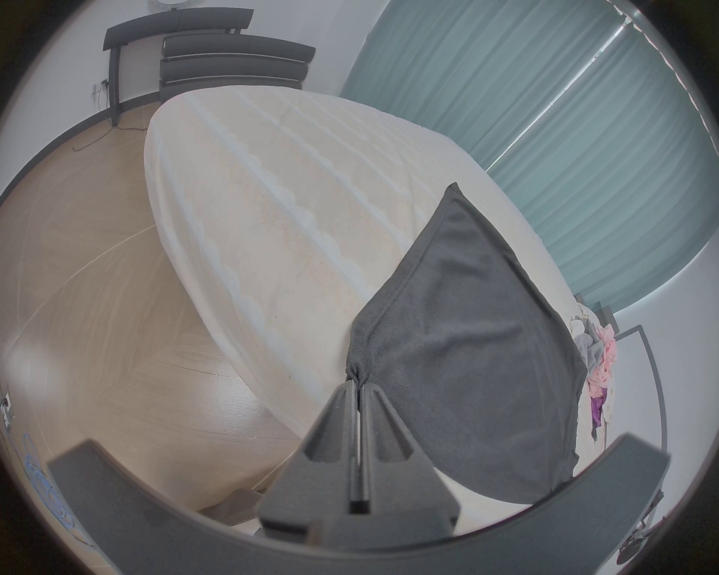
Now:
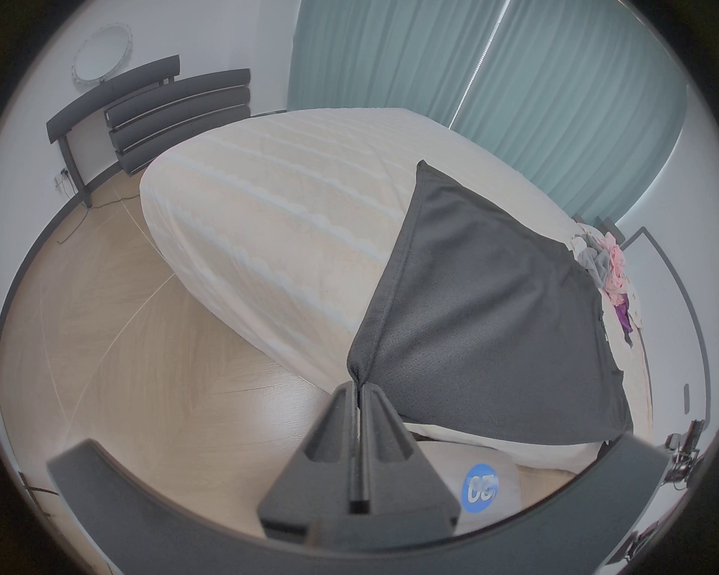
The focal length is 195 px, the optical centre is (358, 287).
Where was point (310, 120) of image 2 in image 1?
[350, 111]
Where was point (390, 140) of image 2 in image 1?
[426, 159]
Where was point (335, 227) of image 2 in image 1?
[321, 233]
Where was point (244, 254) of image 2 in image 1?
[200, 231]
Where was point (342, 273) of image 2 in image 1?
[305, 298]
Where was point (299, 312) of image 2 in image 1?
[240, 326]
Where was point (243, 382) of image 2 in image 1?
[189, 360]
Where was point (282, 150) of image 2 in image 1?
[304, 126]
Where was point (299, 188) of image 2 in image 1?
[299, 171]
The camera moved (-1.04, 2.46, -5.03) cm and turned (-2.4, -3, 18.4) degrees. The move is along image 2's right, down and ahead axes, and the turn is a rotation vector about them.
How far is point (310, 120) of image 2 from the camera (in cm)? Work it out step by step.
Match in image 1: (350, 111)
Lens distortion: too large to triangulate
Estimated depth ~ 39.5 cm
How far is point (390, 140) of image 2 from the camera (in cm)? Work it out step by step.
Match in image 1: (426, 159)
Lens distortion: too large to triangulate
Estimated depth ~ 42.1 cm
